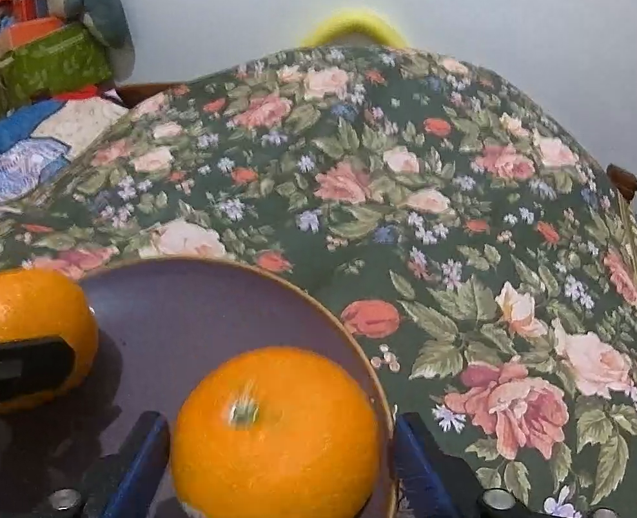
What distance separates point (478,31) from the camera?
Around 1.012 m.
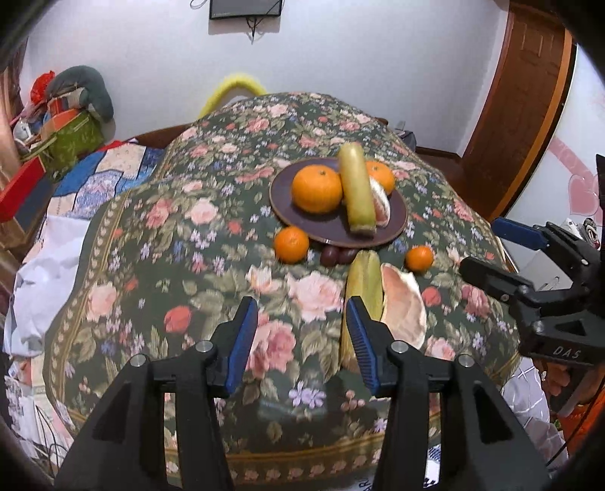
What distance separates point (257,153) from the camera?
Around 0.461 m.
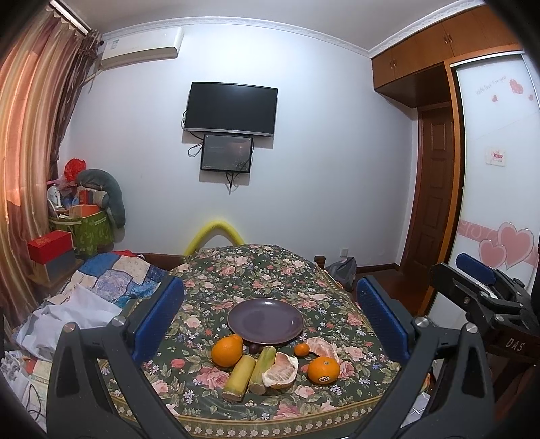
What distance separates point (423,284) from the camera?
Around 1.738 m.
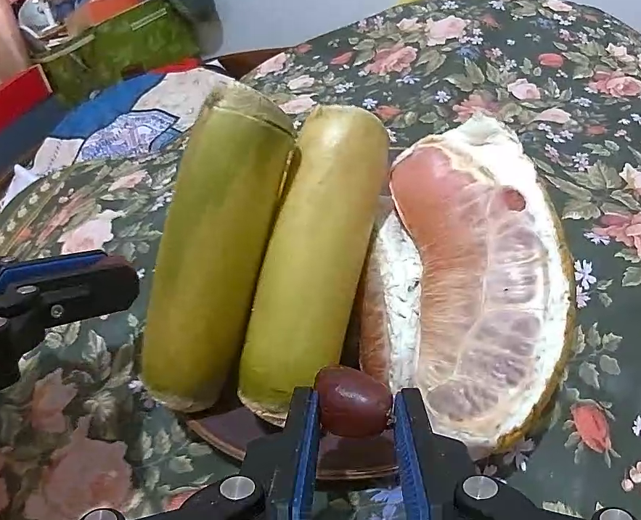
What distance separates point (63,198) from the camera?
Around 0.367 m.
